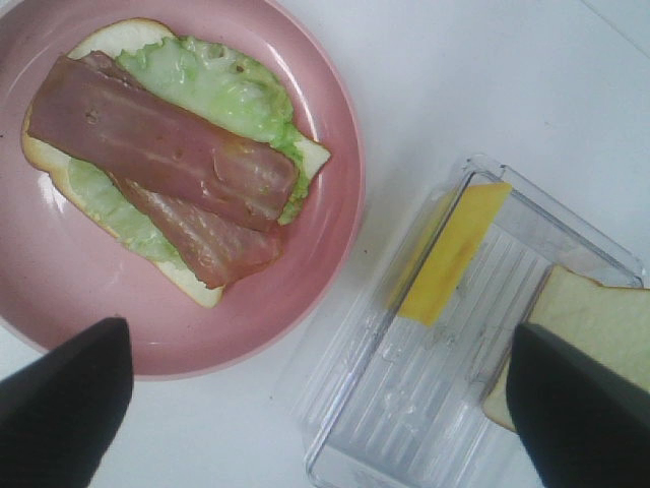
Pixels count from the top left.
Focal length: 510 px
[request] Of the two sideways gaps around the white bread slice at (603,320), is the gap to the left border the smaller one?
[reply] no
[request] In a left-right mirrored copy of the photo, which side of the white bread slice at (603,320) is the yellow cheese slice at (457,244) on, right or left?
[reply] right
